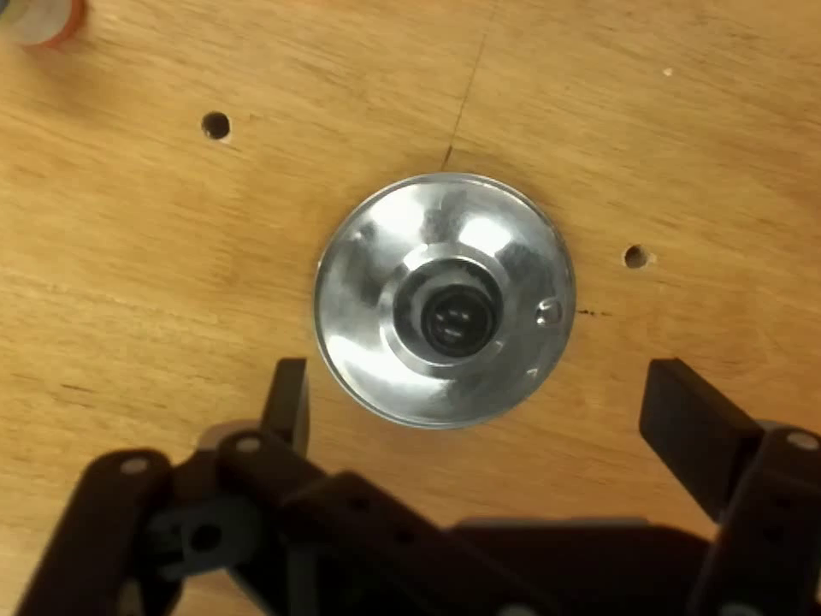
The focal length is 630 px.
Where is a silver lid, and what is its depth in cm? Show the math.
Pixel: (444, 300)
Opposite edges: (314, 300), (575, 300)
Span in the image = 575 − 314 = 261 px
Actual span ≈ 9.0 cm
Distance from the camera = focal length × actual span / span in the image = 630 × 9.0 / 261 = 21.7 cm
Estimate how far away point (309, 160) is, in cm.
21.5
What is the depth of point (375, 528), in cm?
8.5
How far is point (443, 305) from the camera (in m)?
0.20
